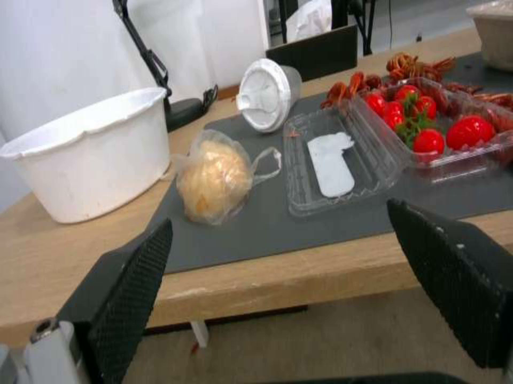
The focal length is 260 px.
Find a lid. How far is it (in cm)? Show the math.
Position in the image: (264, 91)
Endpoints: (240, 87), (289, 103)
Size in pixels = √((289 - 240)² + (103 - 87)²) = 52 px
Physical size ≈ 8.7 cm
Distance = focal length · physical size / size in pixels = 260 · 8.7 / 52 = 43.5 cm
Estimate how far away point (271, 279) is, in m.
0.207
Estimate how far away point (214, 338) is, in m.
1.173
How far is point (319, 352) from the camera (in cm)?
101.6
